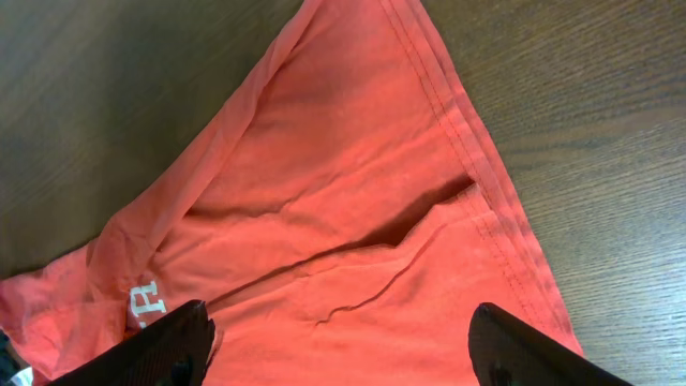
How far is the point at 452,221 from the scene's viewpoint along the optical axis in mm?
233

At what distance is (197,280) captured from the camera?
1.111 feet

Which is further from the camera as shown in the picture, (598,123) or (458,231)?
(458,231)

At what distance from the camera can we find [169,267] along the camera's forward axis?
0.35m

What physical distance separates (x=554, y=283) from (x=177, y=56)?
345mm

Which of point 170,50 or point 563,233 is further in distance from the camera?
point 170,50

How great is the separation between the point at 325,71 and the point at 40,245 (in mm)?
454

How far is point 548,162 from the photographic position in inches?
8.18

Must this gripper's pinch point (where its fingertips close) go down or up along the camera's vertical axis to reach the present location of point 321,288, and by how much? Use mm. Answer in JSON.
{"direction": "down", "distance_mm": 44}

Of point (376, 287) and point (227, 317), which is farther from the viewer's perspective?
point (227, 317)

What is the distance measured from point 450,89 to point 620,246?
0.14 metres

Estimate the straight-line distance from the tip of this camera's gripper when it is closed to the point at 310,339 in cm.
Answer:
22.1

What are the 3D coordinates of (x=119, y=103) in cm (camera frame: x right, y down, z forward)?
(-22.3, -8.9, 34.8)

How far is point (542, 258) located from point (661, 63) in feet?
0.40

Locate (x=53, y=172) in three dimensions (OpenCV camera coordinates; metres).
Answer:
(-0.344, -0.024, 0.413)

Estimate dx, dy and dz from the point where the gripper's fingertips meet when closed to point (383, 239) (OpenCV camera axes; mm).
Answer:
(32, 0, 162)

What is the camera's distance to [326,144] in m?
0.26

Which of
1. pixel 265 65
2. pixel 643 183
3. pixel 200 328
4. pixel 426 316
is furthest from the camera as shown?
pixel 265 65

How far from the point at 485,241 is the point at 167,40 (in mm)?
314

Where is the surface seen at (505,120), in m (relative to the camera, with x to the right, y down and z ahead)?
(0.102, -0.044, 0.214)

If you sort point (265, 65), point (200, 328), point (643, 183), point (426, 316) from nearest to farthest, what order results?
point (200, 328) → point (643, 183) → point (426, 316) → point (265, 65)

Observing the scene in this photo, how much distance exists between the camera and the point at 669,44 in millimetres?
178

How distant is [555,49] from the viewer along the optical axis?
0.649 ft

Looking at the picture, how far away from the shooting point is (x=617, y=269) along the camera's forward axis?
0.20 metres

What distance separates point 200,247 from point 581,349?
309 millimetres

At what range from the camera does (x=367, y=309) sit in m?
0.27

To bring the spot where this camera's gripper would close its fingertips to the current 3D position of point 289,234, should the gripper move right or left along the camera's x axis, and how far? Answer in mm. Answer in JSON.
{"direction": "left", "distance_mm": 41}
